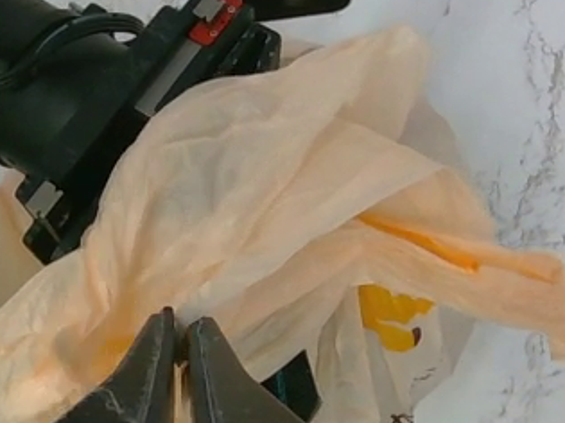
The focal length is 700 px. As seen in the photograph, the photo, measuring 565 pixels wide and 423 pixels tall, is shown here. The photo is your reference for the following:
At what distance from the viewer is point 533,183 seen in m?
0.447

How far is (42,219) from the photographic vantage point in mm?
188

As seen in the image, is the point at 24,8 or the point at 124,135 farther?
the point at 24,8

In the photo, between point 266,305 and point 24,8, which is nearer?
point 266,305

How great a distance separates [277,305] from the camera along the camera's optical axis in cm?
17.3

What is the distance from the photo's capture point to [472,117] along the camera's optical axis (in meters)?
0.451

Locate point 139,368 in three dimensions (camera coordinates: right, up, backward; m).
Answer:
(-0.022, -0.024, -0.107)

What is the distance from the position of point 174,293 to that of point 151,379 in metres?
0.053

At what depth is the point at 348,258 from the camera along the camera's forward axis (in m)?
0.179

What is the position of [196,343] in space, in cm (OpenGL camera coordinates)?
(-1.6, -2.4, -12.5)

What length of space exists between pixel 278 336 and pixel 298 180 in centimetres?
4.1

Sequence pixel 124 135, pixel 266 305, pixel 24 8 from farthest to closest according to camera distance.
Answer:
pixel 24 8 → pixel 124 135 → pixel 266 305

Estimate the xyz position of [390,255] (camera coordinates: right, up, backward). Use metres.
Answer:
(0.027, -0.011, -0.183)

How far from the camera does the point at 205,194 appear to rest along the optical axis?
16.2 cm

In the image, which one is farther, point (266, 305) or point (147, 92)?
point (147, 92)

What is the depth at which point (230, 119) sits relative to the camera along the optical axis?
0.565 feet

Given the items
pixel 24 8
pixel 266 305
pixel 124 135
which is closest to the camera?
pixel 266 305

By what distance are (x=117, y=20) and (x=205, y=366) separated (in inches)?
5.84

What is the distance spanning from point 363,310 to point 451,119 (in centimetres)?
24.6

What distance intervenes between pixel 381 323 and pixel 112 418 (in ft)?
0.525

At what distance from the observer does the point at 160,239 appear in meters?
0.158

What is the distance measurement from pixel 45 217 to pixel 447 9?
1.127ft

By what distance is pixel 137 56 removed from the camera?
0.677 feet
